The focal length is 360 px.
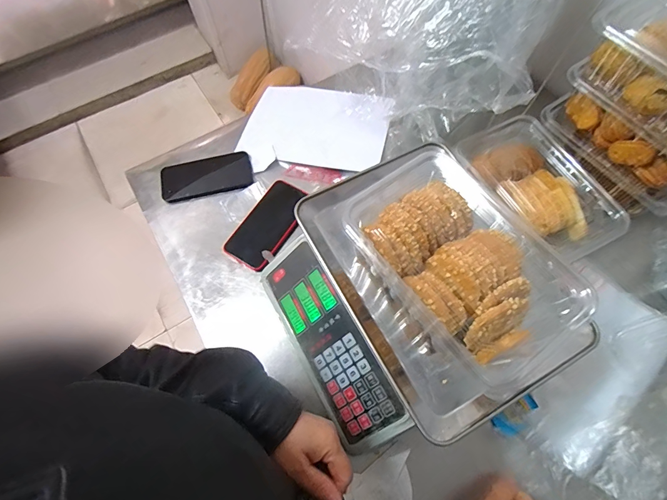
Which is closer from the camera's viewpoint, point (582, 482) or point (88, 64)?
point (582, 482)

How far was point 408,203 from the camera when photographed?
1.346 feet

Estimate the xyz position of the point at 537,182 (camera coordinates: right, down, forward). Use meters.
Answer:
(0.322, -0.107, 0.575)

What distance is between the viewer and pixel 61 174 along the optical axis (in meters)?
1.666

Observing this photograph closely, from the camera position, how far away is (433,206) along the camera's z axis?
0.401 meters

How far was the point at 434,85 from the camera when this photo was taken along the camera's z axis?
1.777 ft

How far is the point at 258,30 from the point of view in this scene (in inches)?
66.65

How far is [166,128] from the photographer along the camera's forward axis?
179.6 cm

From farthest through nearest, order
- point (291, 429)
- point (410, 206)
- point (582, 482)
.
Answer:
point (582, 482), point (410, 206), point (291, 429)

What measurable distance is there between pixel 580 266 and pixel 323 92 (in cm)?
54.8

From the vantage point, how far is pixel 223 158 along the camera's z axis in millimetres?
667

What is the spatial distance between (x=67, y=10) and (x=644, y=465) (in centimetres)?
292.8

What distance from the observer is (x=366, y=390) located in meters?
0.439

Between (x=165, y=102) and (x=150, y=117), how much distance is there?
10.8 cm

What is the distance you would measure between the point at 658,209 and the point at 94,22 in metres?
2.632

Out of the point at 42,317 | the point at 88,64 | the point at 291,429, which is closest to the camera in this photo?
the point at 291,429

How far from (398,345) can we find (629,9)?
0.527 metres

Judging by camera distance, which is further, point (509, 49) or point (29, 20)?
point (29, 20)

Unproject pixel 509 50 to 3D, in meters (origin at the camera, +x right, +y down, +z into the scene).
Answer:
(0.202, -0.229, 0.417)

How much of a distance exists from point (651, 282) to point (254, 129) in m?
0.727

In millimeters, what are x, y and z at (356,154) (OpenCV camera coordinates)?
(45, -187, 709)

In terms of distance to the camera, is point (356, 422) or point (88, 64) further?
point (88, 64)

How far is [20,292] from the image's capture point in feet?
5.446
